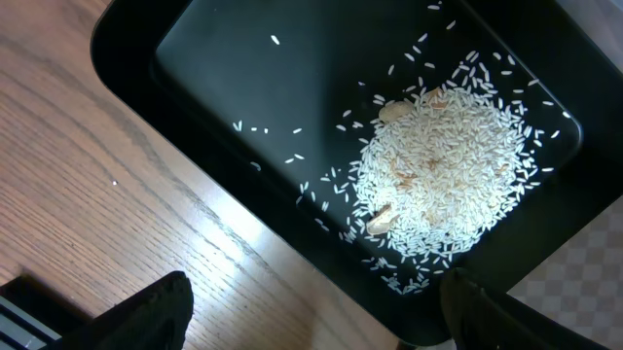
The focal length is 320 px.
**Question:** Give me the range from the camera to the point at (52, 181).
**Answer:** around 23 centimetres

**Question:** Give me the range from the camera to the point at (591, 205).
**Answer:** around 18 centimetres

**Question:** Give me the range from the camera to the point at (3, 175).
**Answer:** around 23 centimetres

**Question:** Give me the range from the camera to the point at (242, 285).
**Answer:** around 24 centimetres

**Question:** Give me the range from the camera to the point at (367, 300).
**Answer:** around 20 centimetres

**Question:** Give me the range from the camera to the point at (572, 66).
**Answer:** around 17 centimetres

